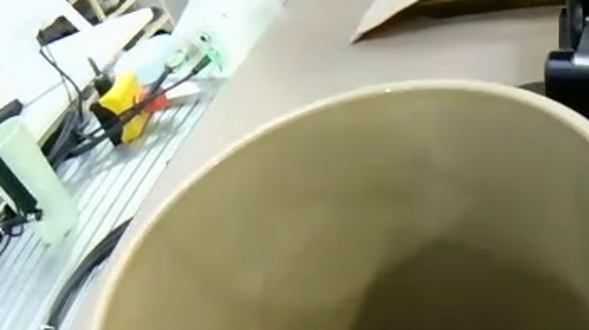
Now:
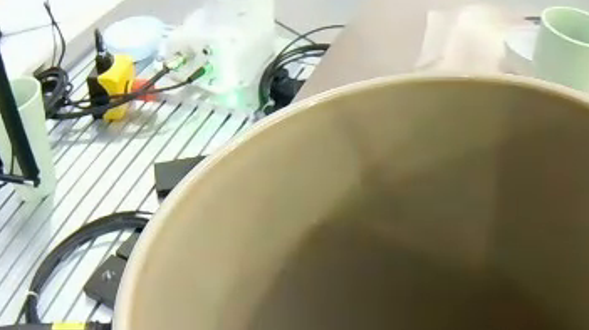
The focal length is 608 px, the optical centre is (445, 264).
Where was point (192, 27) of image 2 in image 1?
[187, 22]
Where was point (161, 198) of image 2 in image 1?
hidden
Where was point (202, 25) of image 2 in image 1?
[194, 15]
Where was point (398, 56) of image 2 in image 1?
out of view
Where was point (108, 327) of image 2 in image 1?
out of view
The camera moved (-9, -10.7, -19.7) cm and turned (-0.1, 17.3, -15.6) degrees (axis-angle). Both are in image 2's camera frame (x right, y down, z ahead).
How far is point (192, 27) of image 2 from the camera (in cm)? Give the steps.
Same point in image 1: (187, 22)
Lens distortion: too large to triangulate
Depth by eye ~ 86.1 cm
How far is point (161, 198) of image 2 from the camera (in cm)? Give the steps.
Same point in image 1: hidden, so can't triangulate
Depth by eye ~ 75.1 cm
